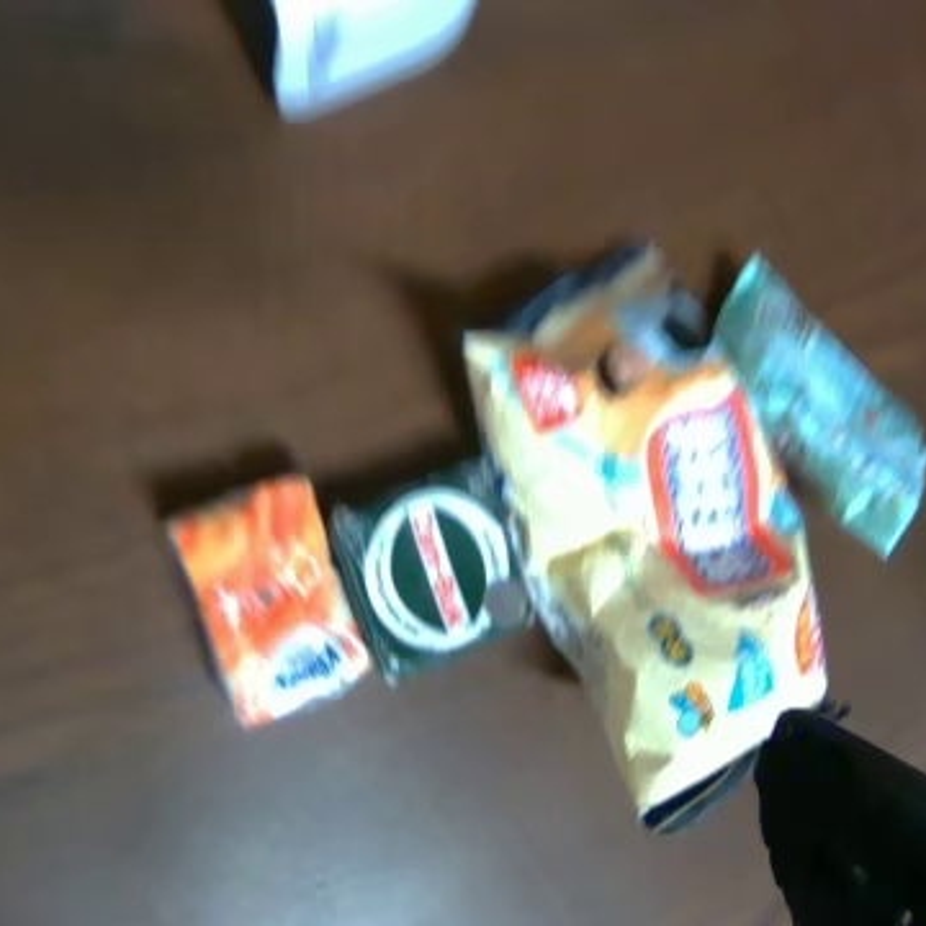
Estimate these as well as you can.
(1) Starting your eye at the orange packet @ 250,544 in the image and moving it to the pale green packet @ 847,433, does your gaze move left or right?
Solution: right
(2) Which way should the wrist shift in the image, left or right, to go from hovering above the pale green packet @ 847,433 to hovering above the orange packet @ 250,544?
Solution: left
